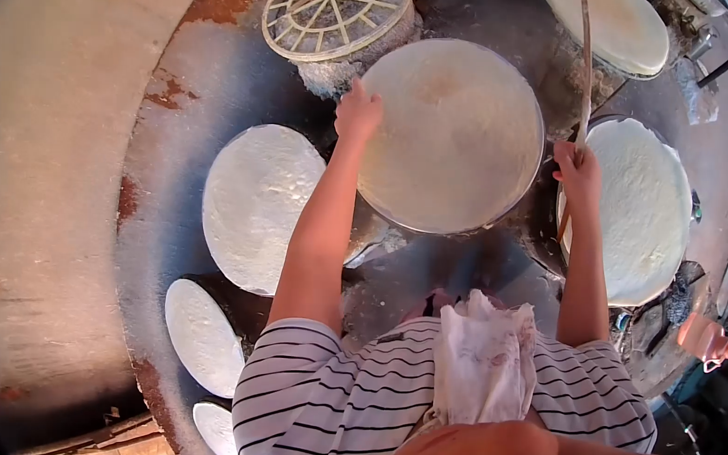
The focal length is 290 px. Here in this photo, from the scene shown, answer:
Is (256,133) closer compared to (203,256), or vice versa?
(256,133)

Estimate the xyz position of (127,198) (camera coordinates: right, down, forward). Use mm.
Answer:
(-717, -66, 640)

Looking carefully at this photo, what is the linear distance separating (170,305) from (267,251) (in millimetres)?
473

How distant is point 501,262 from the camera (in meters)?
1.207

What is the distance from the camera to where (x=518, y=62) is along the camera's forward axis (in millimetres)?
1164

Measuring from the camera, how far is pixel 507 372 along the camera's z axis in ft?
0.611

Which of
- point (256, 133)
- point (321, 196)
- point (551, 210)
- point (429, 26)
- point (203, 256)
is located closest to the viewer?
point (321, 196)

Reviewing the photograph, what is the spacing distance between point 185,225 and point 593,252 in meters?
1.101

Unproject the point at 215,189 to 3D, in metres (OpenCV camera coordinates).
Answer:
(-0.364, -0.088, 0.628)

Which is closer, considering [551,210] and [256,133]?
[551,210]

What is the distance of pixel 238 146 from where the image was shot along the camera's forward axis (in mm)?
599

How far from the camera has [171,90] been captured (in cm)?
63.4

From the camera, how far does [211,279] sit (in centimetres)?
70.8

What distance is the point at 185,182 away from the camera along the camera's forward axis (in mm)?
823

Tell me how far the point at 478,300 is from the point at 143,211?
932 millimetres

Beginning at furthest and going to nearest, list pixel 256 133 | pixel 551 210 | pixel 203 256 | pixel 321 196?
pixel 203 256 → pixel 256 133 → pixel 551 210 → pixel 321 196

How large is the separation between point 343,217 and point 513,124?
329 mm

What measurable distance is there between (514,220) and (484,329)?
68.0 centimetres

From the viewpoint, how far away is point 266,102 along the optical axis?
3.148ft

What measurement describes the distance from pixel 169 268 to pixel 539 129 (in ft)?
3.700

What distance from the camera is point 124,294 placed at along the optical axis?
2.201 ft

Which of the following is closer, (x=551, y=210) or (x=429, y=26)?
(x=551, y=210)

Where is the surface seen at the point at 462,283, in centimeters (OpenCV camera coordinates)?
(45.8, 26.6, 125.9)
